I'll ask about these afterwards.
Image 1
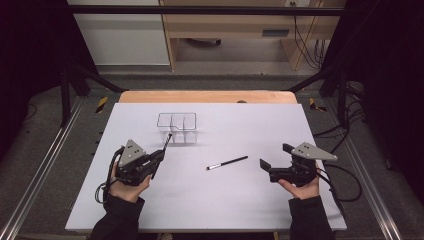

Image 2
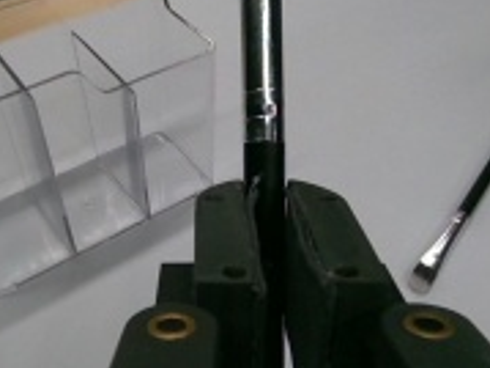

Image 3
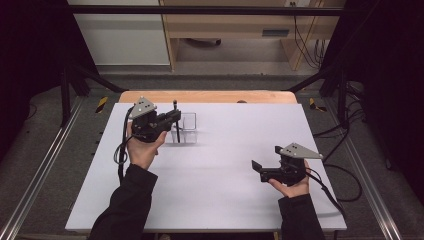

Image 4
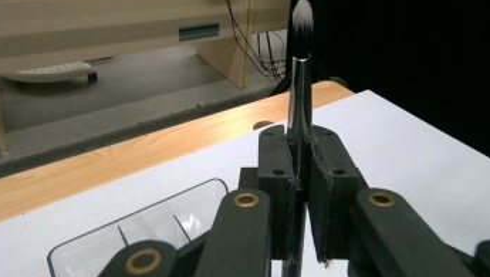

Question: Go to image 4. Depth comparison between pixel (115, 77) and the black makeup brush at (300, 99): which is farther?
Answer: pixel (115, 77)

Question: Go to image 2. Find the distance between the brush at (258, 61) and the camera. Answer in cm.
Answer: 9 cm

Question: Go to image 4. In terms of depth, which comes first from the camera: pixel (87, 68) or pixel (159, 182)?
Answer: pixel (159, 182)

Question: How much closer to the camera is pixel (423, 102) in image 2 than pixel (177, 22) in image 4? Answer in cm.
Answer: 103 cm

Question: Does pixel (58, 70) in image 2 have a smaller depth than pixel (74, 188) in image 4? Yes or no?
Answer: yes

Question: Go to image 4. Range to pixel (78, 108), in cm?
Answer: 158 cm

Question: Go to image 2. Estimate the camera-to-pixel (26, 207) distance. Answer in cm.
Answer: 24 cm

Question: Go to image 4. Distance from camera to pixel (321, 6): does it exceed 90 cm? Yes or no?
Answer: yes

